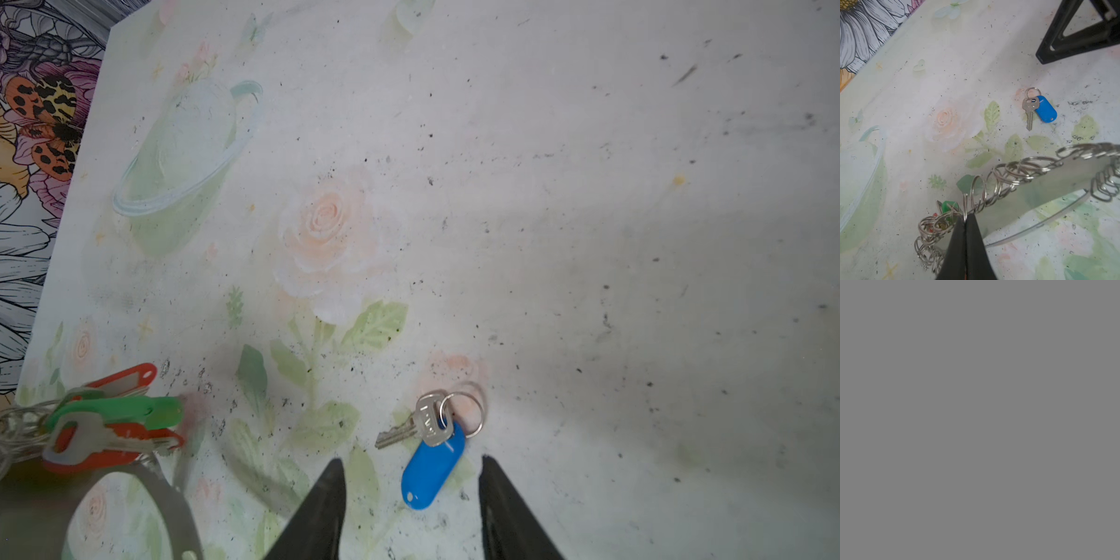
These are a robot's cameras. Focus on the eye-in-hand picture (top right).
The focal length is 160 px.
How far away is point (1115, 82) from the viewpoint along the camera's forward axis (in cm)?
24.7

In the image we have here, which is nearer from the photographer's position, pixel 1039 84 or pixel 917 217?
pixel 917 217

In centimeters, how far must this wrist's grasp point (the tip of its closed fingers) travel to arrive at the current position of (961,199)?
15.6

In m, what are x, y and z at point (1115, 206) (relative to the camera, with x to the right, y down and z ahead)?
(0.160, 0.073, 0.204)

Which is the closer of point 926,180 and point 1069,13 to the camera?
point 1069,13

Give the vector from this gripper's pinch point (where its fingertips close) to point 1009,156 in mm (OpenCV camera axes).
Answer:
(53, -24, 153)

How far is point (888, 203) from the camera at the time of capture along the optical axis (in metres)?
0.269

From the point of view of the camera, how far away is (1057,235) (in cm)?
20.7

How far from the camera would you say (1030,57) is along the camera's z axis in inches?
11.62

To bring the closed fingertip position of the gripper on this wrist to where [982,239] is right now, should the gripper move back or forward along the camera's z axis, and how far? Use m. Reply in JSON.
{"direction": "back", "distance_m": 0.020}

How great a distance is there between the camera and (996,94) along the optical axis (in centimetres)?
28.7

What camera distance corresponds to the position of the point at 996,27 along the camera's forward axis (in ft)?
1.105

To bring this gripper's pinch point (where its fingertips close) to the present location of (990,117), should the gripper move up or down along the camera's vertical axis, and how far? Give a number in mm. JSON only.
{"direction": "up", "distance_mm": 85}

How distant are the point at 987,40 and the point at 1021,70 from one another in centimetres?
10.8

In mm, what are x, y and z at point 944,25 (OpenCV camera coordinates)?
(-91, -271, 382)

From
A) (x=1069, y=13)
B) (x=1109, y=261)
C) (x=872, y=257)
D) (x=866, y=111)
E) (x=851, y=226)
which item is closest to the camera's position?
(x=1069, y=13)

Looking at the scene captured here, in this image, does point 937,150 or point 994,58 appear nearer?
point 937,150

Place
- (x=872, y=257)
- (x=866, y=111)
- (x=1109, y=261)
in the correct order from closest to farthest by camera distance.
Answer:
(x=1109, y=261) < (x=872, y=257) < (x=866, y=111)

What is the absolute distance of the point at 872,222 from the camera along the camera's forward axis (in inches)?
10.46

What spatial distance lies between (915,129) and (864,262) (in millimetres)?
224

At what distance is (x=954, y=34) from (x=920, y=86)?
0.146 metres

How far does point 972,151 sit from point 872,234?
21.8cm

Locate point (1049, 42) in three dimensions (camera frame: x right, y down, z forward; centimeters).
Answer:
(7.0, -9.3, 16.4)

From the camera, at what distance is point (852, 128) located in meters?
0.349

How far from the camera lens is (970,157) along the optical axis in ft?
0.859

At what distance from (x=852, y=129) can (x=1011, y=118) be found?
0.364m

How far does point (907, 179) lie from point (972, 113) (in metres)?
0.162
